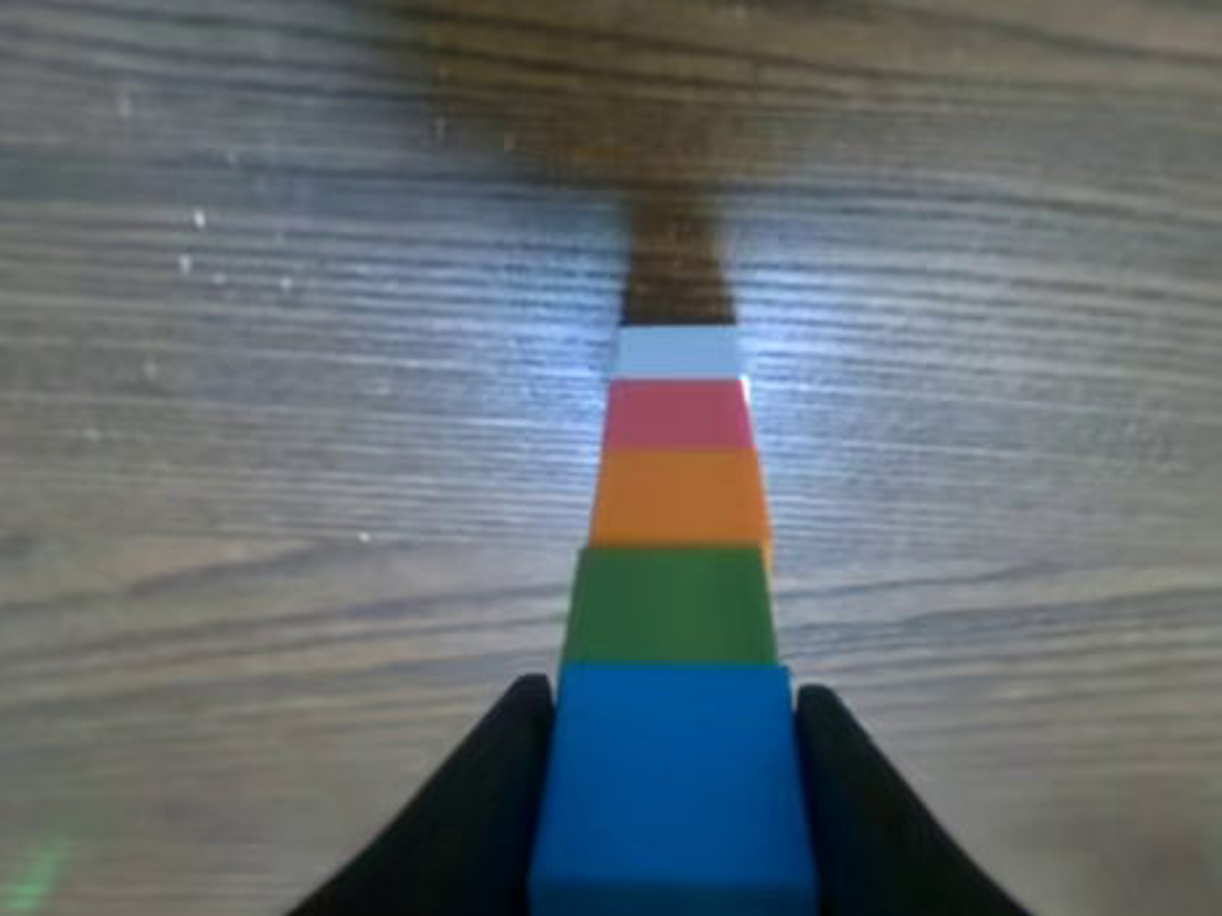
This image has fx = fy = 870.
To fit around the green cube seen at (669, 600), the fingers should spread 2.3 cm.
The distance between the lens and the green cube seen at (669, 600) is 10.1 cm.
